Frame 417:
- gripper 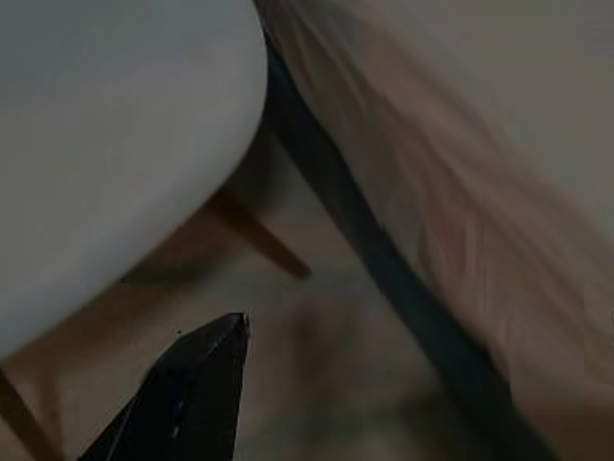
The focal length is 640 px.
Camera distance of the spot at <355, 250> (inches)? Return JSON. {"estimate_in": 33}
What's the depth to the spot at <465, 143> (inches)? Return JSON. {"estimate_in": 14}
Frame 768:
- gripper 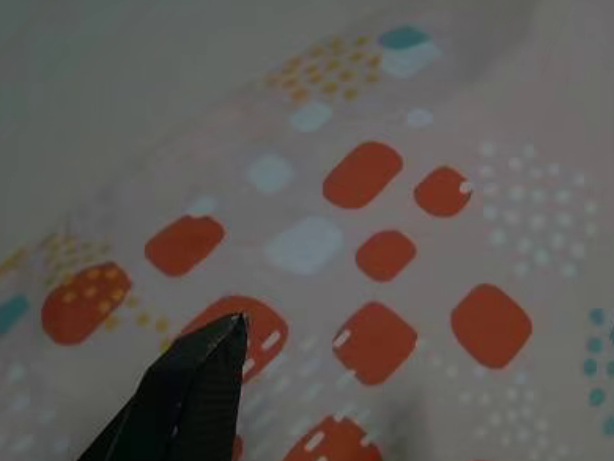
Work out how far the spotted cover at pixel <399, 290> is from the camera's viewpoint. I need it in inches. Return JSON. {"estimate_in": 10}
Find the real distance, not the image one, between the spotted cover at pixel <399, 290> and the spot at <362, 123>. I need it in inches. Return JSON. {"estimate_in": 3}
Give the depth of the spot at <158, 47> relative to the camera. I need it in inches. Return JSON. {"estimate_in": 20}
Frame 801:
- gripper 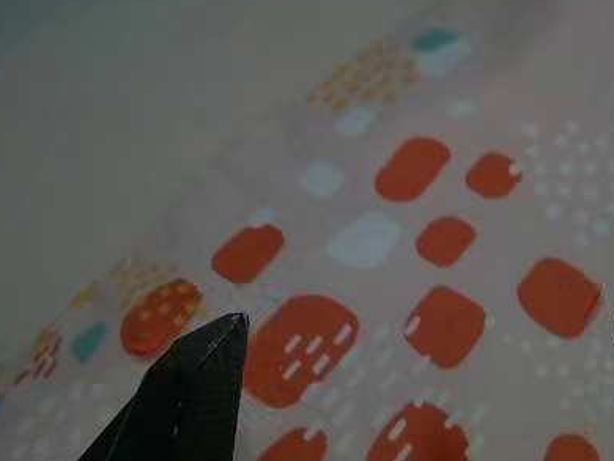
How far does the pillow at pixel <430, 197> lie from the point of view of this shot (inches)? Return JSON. {"estimate_in": 11}
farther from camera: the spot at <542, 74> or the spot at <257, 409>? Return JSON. {"estimate": "spot at <542, 74>"}
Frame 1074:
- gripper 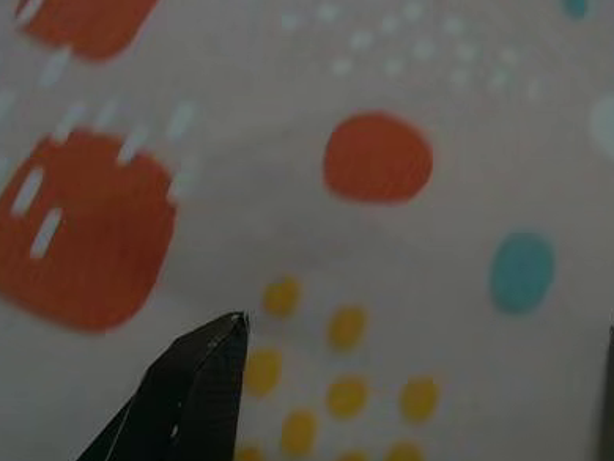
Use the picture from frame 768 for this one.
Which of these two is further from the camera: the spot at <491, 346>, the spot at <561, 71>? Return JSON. {"estimate": "spot at <561, 71>"}
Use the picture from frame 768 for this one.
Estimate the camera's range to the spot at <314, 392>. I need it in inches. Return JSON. {"estimate_in": 10}
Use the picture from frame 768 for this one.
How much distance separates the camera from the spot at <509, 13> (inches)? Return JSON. {"estimate_in": 13}
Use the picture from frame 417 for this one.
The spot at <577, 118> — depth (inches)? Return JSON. {"estimate_in": 14}
